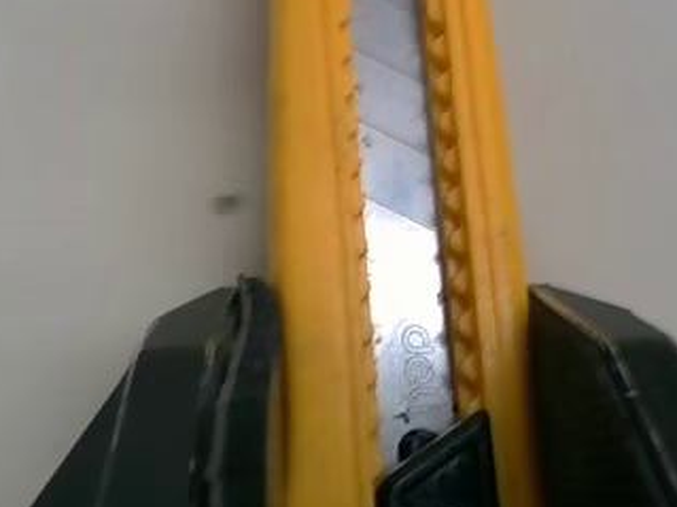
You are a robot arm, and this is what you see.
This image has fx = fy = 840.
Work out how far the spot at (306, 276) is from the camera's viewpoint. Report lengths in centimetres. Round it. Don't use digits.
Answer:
nine centimetres
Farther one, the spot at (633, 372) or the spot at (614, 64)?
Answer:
the spot at (614, 64)
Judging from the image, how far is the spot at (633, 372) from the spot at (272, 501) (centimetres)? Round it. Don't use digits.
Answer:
three centimetres
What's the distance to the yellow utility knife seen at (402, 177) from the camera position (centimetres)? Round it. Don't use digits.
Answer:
ten centimetres
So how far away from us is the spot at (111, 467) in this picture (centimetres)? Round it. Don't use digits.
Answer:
six centimetres
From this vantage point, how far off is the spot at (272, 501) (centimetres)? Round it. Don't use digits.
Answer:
seven centimetres
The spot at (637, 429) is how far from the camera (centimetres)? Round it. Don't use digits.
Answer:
six centimetres
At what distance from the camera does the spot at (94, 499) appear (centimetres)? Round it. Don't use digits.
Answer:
six centimetres
